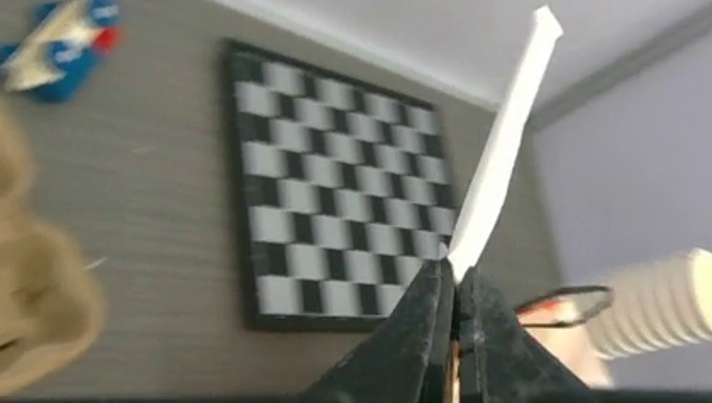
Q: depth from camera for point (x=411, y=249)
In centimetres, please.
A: Somewhere near 84.1 cm.
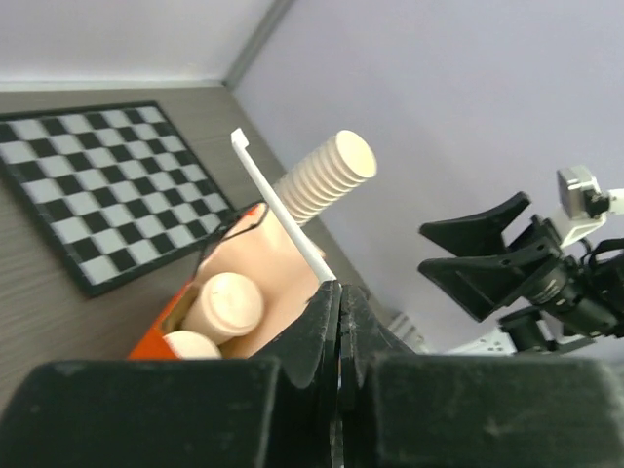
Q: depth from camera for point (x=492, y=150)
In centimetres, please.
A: Somewhere near 78.1 cm.
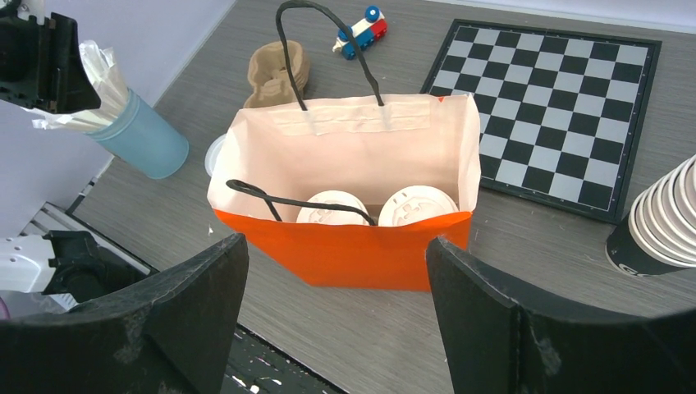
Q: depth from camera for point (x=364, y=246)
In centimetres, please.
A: Somewhere near 30.5 cm.
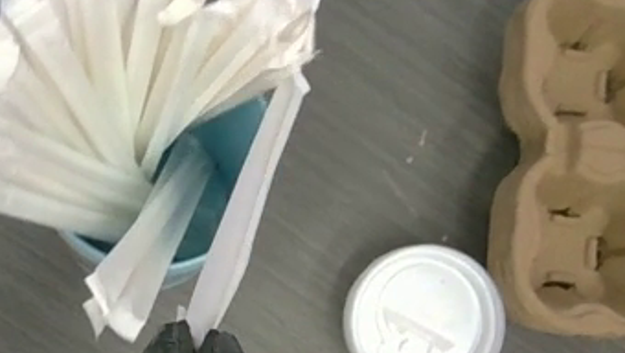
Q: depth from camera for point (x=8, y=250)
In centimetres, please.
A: Somewhere near 46.6 cm.
